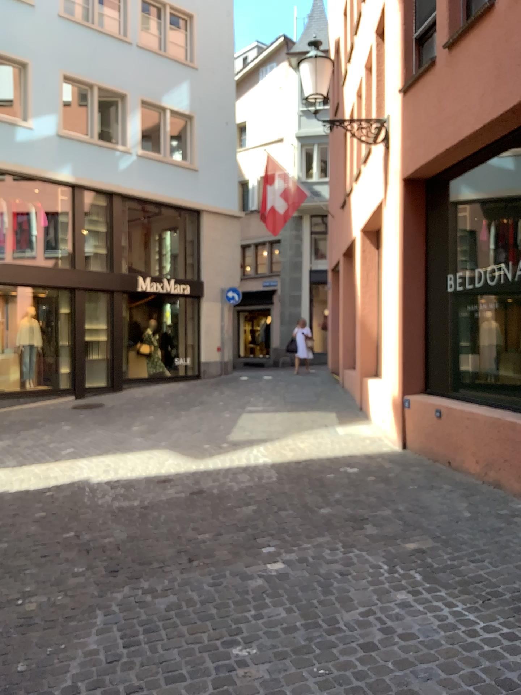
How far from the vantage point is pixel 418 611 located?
117 inches

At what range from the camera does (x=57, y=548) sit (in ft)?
14.1

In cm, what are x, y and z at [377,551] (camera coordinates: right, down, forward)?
(76, 134, 381)

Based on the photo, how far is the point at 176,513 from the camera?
493cm

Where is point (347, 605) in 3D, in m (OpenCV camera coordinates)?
(0.45, 1.37, 3.07)

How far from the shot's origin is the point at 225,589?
338 centimetres

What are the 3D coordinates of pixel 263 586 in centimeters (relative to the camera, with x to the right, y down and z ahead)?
(1, 140, 338)

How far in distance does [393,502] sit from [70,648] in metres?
2.84

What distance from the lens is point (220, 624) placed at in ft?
9.73

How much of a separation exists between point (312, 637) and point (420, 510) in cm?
206

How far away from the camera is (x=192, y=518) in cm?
476

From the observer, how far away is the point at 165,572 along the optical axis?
3695 mm

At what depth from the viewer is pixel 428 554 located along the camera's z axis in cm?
371

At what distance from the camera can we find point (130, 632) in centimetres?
296
